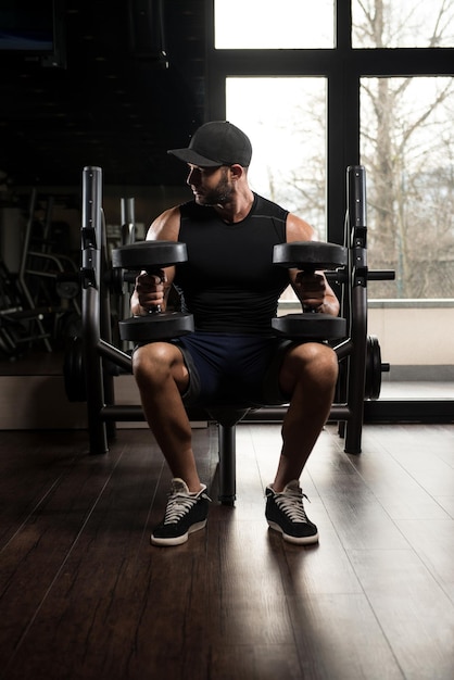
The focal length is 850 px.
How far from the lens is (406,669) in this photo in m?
1.44

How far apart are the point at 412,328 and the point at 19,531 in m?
2.37

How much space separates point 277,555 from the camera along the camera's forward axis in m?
2.10

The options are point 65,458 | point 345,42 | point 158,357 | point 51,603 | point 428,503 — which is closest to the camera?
point 51,603

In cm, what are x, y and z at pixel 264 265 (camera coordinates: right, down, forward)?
(11, -21, 243)

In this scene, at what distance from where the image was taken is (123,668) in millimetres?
1465

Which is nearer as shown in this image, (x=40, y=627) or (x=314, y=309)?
(x=40, y=627)

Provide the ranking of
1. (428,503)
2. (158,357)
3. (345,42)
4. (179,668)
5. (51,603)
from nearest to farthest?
(179,668), (51,603), (158,357), (428,503), (345,42)

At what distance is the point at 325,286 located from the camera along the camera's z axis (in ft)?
7.43

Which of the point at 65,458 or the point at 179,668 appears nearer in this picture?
the point at 179,668

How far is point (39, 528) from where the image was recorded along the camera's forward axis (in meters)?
2.34

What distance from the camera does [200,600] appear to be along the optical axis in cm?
179

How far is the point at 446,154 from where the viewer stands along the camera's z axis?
159 inches

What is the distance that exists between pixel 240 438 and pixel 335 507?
1207 mm

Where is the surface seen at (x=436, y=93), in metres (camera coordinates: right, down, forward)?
(0.99, -1.17, 4.02)

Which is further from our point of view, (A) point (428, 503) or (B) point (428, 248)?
(B) point (428, 248)

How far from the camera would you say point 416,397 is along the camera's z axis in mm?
4102

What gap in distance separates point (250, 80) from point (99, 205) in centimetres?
128

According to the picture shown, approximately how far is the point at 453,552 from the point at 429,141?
2.46 metres

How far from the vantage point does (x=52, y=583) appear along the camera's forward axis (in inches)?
75.0

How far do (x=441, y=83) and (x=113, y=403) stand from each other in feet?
7.06

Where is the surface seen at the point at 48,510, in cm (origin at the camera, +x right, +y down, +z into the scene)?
(-54, 51, 253)

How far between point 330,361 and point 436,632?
0.80m
